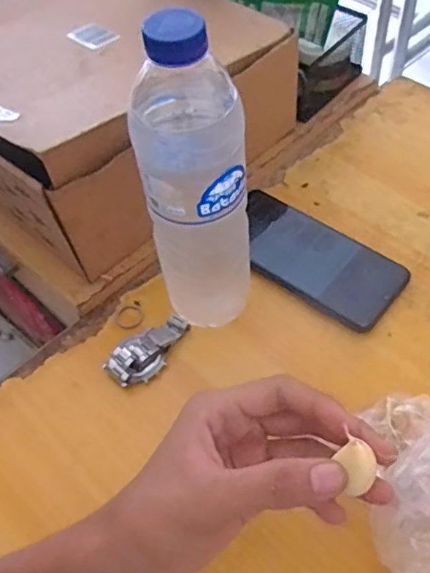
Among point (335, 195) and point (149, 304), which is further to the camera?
point (335, 195)

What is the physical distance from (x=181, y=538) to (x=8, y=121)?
1.010ft

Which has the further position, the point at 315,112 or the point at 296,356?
the point at 315,112

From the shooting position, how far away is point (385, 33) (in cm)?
154.2

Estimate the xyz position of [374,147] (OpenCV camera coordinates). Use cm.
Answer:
(15.8, -13.6, 55.2)

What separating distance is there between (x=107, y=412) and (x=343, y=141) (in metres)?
0.349

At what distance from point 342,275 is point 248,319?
0.084 meters

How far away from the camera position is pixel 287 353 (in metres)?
0.429

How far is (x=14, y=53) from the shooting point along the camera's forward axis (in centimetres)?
48.2

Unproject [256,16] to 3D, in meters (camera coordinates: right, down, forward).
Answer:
(0.038, -0.234, 0.499)

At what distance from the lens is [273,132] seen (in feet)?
1.742

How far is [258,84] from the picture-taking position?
0.474 metres

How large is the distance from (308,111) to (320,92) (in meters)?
0.031

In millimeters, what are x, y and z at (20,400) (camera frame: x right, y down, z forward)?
(-142, 84, 415)

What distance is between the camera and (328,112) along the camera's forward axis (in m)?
0.570

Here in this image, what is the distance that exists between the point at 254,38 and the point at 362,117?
0.526 ft

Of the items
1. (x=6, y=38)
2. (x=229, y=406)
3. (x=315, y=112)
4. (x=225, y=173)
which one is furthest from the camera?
(x=315, y=112)

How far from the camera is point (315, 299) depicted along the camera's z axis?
43.4cm

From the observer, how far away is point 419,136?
551mm

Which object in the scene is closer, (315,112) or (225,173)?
(225,173)

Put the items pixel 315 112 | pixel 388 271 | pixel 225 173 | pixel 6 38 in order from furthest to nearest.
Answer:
1. pixel 315 112
2. pixel 6 38
3. pixel 388 271
4. pixel 225 173

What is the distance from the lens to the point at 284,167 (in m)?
0.541

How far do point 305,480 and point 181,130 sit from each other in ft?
0.617
